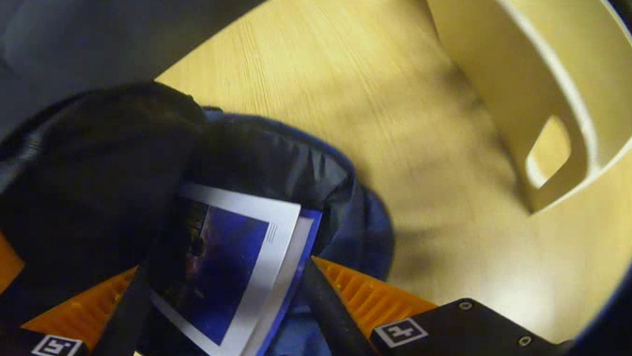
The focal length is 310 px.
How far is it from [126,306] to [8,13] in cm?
46.6

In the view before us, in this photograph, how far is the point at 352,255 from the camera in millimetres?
225

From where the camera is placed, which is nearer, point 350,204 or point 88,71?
point 350,204

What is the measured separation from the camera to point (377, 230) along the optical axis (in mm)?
240

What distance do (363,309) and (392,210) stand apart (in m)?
0.153

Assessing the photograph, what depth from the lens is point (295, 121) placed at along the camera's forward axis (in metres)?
0.328

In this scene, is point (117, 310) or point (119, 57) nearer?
point (117, 310)

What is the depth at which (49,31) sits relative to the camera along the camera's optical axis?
0.245 metres

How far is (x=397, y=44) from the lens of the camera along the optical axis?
291mm

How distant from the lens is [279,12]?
0.396 m

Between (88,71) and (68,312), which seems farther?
(88,71)

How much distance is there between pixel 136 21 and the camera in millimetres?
334

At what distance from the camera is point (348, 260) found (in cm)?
22.4

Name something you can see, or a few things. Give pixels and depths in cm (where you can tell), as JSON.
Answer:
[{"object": "book", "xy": [228, 269]}, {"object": "bench", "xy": [361, 76], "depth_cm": 30.5}]

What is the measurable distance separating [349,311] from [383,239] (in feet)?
0.439

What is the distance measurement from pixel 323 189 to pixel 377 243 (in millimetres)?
69

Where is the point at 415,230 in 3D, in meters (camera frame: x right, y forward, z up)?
(0.086, 0.240, -0.050)

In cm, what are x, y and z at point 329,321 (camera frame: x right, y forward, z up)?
(1.1, 11.5, -6.8)
